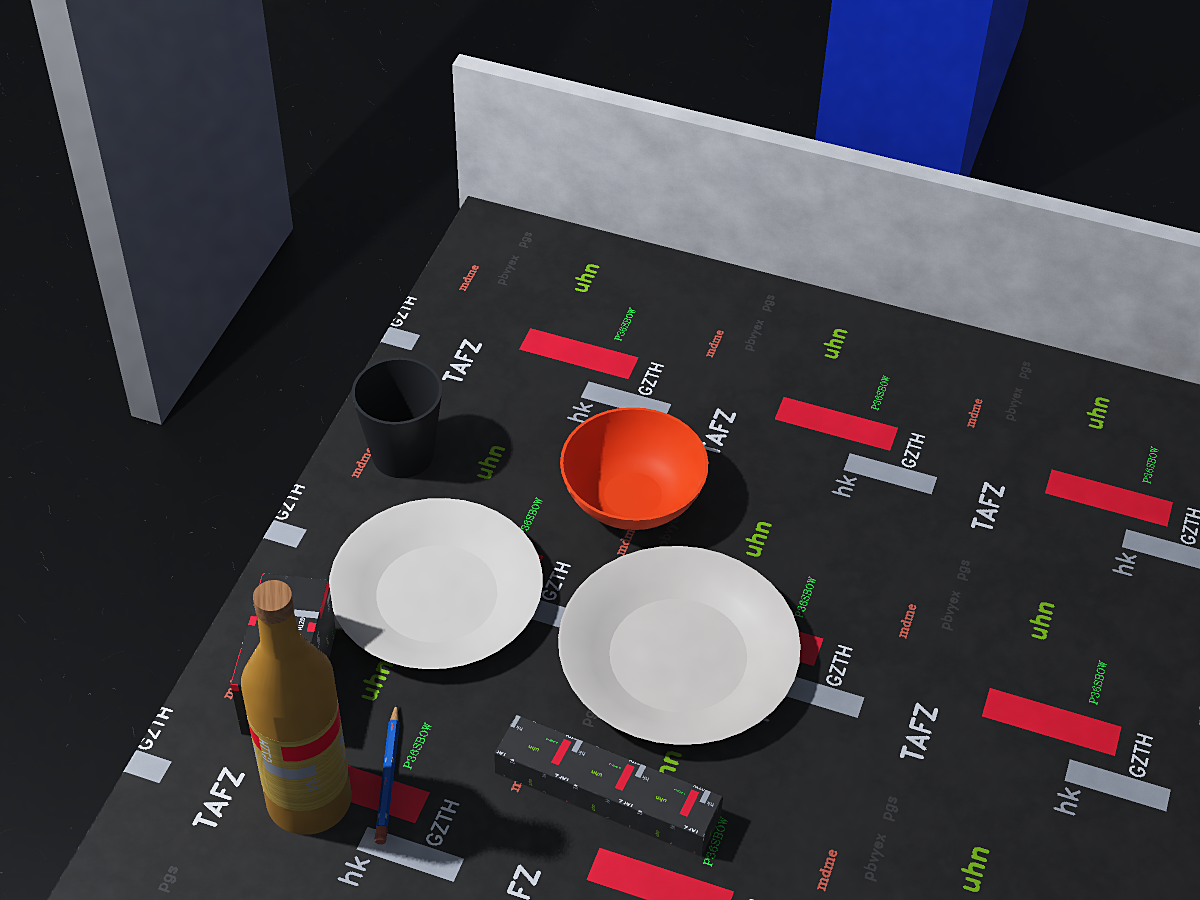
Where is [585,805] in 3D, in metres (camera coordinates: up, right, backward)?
(-0.315, -0.013, -1.809)

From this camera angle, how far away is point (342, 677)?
6.245 ft

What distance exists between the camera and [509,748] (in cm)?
181.5

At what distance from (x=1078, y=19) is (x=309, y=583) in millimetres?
2666

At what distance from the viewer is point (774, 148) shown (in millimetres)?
2128

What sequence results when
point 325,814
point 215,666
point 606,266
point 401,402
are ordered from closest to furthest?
point 325,814, point 215,666, point 401,402, point 606,266

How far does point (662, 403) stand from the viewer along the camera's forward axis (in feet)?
6.997

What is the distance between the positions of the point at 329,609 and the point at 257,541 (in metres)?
1.295

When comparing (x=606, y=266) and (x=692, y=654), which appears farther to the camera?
(x=606, y=266)

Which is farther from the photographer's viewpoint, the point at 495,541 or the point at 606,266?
the point at 606,266

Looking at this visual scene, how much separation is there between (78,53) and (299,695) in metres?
1.390

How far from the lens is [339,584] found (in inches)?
76.72

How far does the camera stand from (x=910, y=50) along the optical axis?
11.020ft

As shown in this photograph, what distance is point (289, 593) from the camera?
159.3cm

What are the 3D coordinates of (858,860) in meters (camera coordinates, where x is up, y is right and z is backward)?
(-0.359, 0.226, -1.785)

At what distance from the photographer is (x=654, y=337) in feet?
7.201

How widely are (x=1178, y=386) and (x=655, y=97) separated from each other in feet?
6.161
